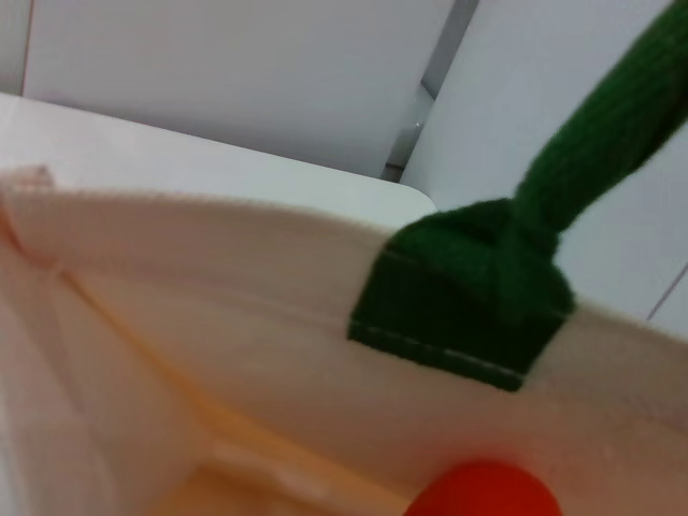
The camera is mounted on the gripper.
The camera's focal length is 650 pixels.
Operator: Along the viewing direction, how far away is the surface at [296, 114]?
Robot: 28.8 in
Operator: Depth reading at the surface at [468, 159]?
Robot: 27.0 in
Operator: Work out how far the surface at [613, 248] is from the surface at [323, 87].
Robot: 15.0 in
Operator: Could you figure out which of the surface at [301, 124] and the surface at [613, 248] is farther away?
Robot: the surface at [301, 124]
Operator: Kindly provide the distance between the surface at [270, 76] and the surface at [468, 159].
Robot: 9.0 in
